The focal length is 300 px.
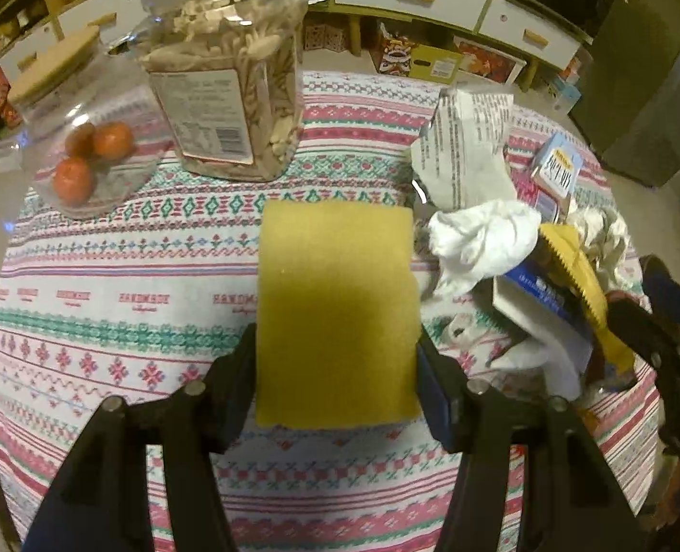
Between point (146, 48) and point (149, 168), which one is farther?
point (149, 168)

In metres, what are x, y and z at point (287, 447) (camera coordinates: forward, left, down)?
(0.140, 0.028, 0.094)

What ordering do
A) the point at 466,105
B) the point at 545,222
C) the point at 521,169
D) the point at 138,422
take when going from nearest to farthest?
the point at 138,422
the point at 466,105
the point at 545,222
the point at 521,169

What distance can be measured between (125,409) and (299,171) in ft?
0.597

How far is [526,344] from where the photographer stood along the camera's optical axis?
0.163m

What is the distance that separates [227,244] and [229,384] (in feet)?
0.385

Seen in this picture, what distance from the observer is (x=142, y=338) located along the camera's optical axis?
149 mm

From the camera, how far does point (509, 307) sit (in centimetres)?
16.3

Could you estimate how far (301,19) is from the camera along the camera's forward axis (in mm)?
125

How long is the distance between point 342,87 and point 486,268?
211 millimetres

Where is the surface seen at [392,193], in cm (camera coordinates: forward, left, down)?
(20.3, -3.7, -5.8)

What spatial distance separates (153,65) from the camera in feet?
0.336

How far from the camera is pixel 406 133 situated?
22.8 cm

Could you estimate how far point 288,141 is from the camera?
187 mm

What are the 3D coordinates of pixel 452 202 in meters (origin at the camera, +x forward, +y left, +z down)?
(0.172, -0.071, -0.045)

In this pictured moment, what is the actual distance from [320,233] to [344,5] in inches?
34.64

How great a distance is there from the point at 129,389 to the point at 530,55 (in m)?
1.334

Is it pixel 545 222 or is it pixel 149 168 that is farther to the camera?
pixel 149 168

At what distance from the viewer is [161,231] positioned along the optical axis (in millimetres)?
174

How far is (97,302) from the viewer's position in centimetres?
15.1

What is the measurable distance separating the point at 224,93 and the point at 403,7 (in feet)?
2.820

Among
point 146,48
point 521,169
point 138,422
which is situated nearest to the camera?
point 138,422

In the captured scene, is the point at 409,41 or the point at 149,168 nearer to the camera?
the point at 149,168
